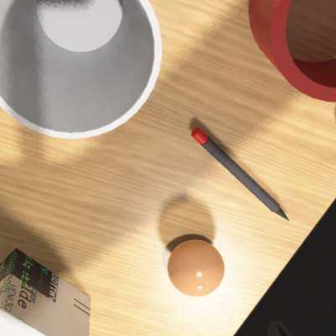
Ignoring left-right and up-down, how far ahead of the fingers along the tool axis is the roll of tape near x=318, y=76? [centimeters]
17.8 centimeters
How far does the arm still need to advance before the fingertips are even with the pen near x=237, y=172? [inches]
7.7 inches
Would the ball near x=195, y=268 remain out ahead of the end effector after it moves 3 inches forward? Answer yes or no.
yes
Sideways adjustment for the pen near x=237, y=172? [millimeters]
90 millimeters to the right
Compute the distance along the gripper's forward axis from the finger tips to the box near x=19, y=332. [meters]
0.133 meters
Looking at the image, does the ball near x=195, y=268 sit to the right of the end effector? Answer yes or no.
yes
